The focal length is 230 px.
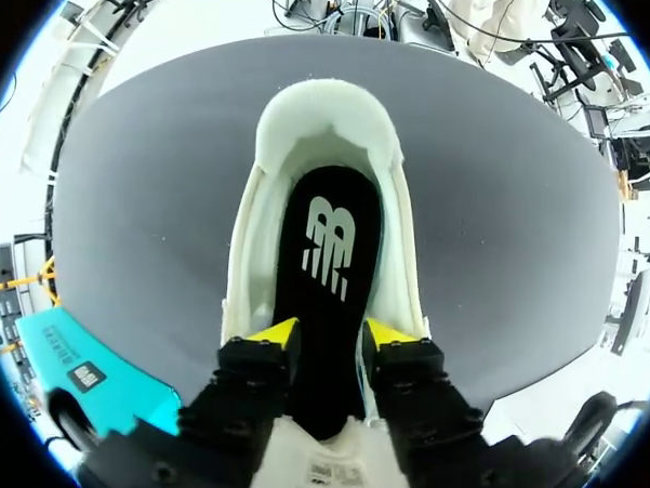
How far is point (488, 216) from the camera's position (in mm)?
168

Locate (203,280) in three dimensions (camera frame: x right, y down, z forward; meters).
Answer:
(-0.108, 0.033, 0.181)

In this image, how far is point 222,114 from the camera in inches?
6.68

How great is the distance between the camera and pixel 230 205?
17.5 cm

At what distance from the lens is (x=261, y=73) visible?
0.17 metres

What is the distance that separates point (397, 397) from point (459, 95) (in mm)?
246

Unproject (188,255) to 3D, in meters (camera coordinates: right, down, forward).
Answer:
(-0.123, 0.012, 0.180)

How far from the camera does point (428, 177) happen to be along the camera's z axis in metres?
0.17

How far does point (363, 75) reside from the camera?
163 millimetres

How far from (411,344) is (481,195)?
0.16 metres

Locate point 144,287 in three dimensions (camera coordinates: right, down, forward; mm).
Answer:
(-194, 48, 185)

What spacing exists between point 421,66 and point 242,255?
9.10 inches

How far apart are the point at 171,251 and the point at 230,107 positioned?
5.70 inches

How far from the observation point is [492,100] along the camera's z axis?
0.16 m

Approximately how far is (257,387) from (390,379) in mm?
49

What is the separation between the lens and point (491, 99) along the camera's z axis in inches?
6.20

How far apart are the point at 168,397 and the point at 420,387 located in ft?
0.92

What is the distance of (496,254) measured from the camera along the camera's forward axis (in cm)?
16.9
